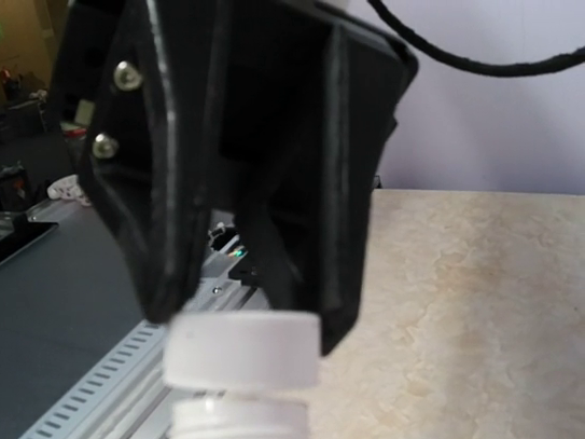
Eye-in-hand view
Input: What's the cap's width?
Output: roughly 1.3 centimeters
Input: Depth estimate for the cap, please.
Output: The camera is 8.4 centimeters from the cap.
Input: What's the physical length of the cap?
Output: I'd put the cap at 2.6 centimeters.
